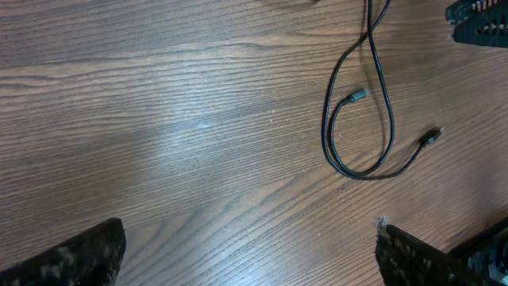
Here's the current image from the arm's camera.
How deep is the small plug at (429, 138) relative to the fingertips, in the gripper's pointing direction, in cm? Approximately 27.2cm.
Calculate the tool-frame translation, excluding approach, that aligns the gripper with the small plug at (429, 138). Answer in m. The in-plane displacement from the gripper axis to the small plug at (429, 138) amounts to 0.258m to the right and 0.088m down.
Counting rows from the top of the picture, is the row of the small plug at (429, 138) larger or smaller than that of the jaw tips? The row number is smaller for the small plug at (429, 138).
